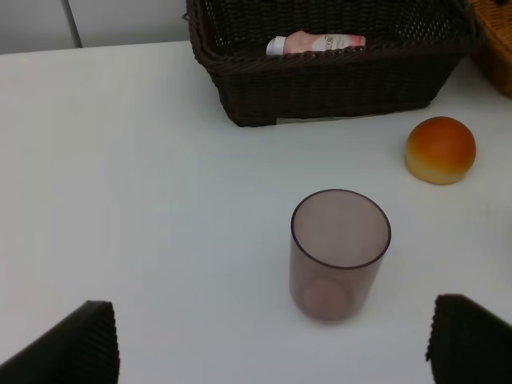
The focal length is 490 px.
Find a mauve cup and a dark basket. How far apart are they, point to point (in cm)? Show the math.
Mauve cup: at (340, 228), depth ≈ 38.2 cm
Dark basket: at (398, 44), depth ≈ 46.3 cm
Gap in the image plane ≈ 18.1 cm
Depth gap = 46.3 - 38.2 = 8.1 cm
Straight-line distance = √(gap in the image plane² + depth gap²) = √(18.1² + 8.1²) = 19.8 cm
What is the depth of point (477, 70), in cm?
60.2
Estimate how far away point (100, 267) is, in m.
0.423
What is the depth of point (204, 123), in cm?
54.3
